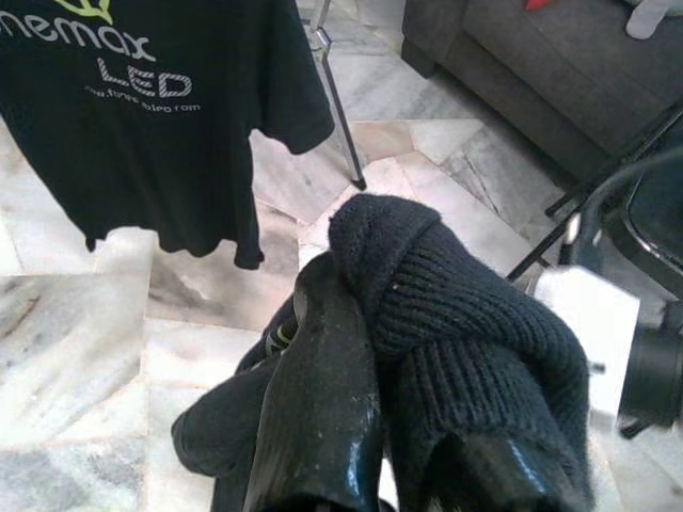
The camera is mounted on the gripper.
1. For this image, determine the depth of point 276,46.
approximately 41.1 centimeters
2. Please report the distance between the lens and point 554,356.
approximately 6.3 centimeters
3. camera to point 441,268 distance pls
approximately 6.9 centimeters
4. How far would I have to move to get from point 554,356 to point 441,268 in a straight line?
approximately 2.1 centimeters
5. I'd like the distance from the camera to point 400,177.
approximately 115.1 centimeters
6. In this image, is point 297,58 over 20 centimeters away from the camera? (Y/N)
Y
